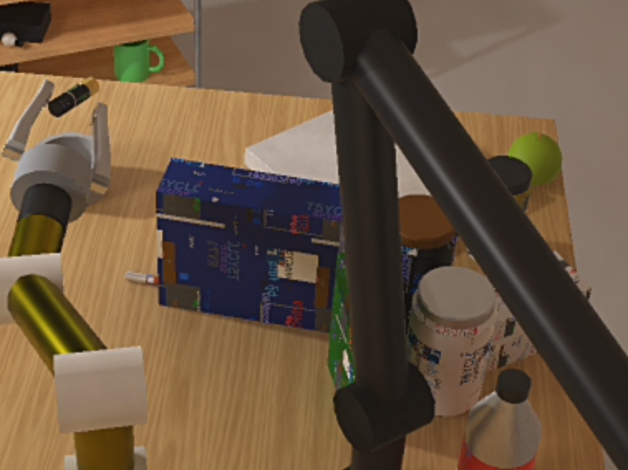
Operator: Identify the one closer to the camera: the box at (247, 244) or the bottle at (496, 462).
Robot: the bottle
Operator: What's the camera depth reading for the spot at pixel (383, 247), in metres?
Robot: 1.03 metres
Operator: Along the viewing direction, how far away is the jar at (453, 335), in metres?
Robot: 1.25 metres
Operator: Could you estimate how far the spot at pixel (229, 189) is from the camera, in metres?
Robot: 1.34 metres
Operator: How far is the battery at (73, 96) from where the picture was taken, in metres?
Robot: 1.28 metres
Operator: The spot at pixel (481, 302) — depth, in metres?
Robot: 1.26 metres
Operator: Which one is closer to the lens, the spot at pixel (181, 230) or the spot at pixel (403, 172), in this image?
Robot: the spot at pixel (181, 230)
